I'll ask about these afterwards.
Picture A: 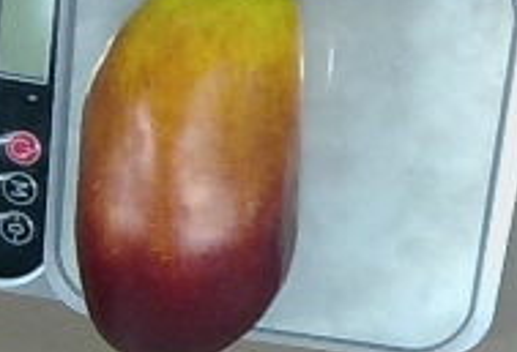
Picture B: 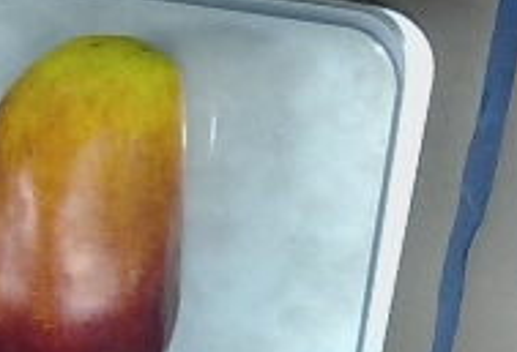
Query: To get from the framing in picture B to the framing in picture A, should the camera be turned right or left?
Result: Left.
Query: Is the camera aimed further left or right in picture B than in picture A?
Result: Right.
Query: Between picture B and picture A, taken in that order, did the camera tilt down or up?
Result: Down.
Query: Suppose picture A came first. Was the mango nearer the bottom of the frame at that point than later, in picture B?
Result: No.
